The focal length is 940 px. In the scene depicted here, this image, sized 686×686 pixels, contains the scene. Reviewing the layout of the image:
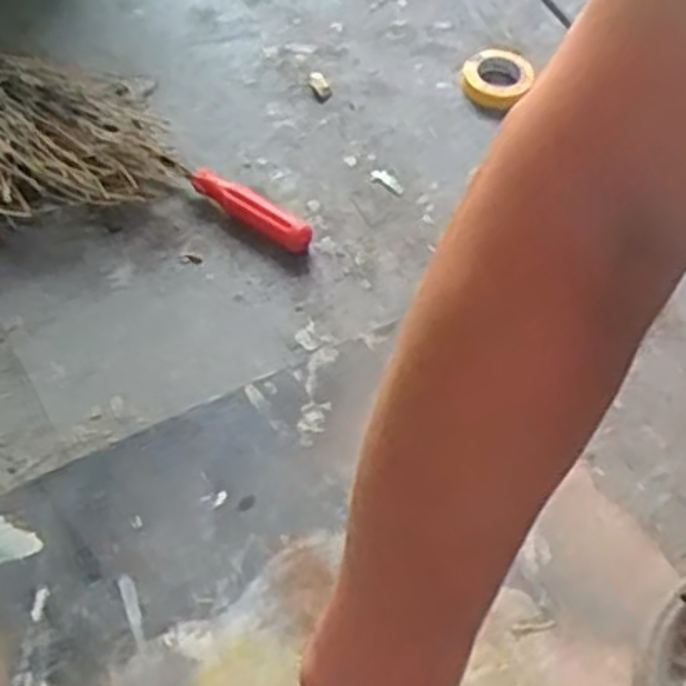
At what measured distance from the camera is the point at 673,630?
1.717ft

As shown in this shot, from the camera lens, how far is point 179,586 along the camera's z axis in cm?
53.9

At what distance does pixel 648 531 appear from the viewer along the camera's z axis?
1.896ft

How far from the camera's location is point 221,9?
83.7cm

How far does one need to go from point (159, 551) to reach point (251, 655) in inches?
3.10

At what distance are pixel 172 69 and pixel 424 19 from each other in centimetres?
23.6

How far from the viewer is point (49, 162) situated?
2.160 ft

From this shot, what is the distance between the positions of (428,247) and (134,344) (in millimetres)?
225

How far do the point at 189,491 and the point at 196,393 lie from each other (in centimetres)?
7.0

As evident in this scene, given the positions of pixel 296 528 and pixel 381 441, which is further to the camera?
pixel 296 528

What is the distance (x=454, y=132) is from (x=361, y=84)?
96 mm

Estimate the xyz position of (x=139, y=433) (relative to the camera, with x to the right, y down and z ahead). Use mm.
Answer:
(-126, 54, 594)

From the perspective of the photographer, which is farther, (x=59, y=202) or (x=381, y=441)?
(x=59, y=202)

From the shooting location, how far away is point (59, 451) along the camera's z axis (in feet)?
1.941

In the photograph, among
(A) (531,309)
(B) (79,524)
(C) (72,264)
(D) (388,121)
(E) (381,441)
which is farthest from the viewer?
(D) (388,121)

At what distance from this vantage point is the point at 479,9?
85.3 cm

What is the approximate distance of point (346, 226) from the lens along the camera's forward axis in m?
0.701

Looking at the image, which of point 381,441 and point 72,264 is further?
point 72,264

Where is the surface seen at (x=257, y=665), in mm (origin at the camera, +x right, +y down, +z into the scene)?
(-45, 167, 515)

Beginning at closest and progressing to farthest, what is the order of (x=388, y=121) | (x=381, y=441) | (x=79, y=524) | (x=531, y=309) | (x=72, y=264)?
(x=531, y=309), (x=381, y=441), (x=79, y=524), (x=72, y=264), (x=388, y=121)

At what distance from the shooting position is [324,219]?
70.1 cm

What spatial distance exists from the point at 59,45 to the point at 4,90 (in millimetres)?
136

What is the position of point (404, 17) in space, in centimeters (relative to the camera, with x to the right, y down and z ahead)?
(5.7, -30.1, 84.7)
